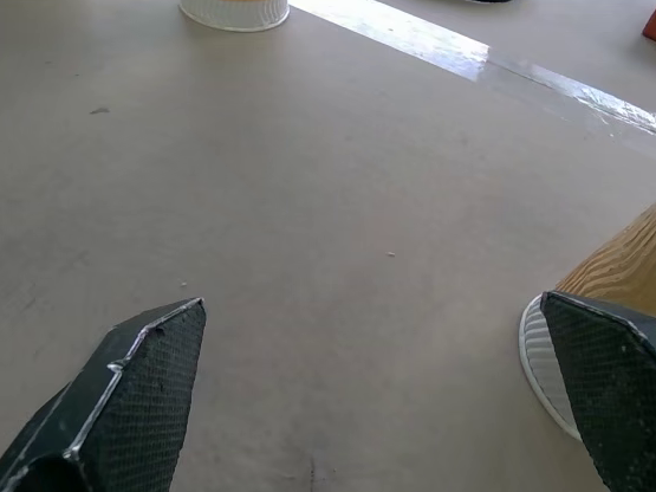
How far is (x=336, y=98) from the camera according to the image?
0.271m

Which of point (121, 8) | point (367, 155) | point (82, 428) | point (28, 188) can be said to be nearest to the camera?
point (82, 428)

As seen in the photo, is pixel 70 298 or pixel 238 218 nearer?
pixel 70 298

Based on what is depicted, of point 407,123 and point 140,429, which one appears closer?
point 140,429

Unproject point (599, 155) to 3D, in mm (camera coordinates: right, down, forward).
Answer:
(159, -53, 270)

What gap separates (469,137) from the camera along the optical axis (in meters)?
0.264

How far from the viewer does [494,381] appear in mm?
166

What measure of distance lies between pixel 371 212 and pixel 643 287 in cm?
11.1

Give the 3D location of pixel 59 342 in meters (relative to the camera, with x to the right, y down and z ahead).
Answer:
(-0.088, 0.032, 0.151)

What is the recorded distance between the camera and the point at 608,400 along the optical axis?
76 mm

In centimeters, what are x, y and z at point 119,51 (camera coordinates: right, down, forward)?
(-12.1, -11.3, 27.2)

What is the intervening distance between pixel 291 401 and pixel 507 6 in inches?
15.31

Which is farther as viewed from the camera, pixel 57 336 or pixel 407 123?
pixel 407 123

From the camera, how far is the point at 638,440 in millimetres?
68

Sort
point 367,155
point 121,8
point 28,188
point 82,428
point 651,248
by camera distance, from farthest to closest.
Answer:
point 121,8 > point 367,155 > point 28,188 > point 651,248 > point 82,428

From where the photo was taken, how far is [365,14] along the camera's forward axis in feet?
1.146

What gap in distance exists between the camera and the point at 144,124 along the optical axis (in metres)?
0.231

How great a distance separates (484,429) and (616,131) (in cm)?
23.1

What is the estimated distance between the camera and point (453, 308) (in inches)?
7.32

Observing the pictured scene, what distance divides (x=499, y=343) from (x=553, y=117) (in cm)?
18.1

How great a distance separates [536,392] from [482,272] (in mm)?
55

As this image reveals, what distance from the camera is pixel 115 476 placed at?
0.062 metres
